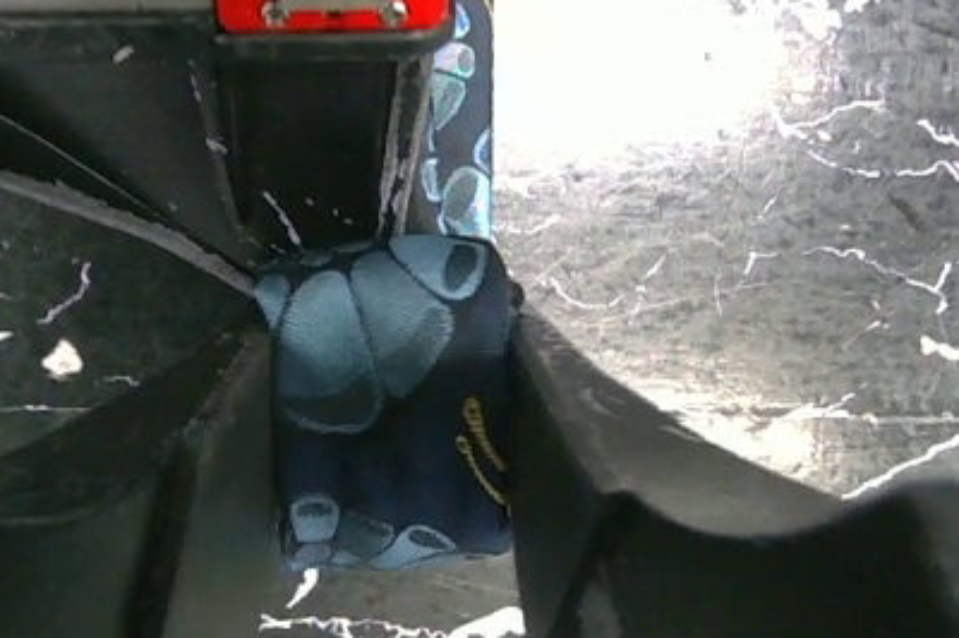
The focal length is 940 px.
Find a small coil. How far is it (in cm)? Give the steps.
Pixel: (387, 416)
Opposite edges: (381, 245), (410, 563)
Size in pixels = sqrt((410 - 381)^2 + (563 - 245)^2) = 319 px
Real size: about 4.3 cm
Distance = focal length * real size / size in pixels = 940 * 4.3 / 319 = 12.7 cm
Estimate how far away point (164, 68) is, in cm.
11.3
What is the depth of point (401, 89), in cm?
10.3
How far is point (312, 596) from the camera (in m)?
0.17
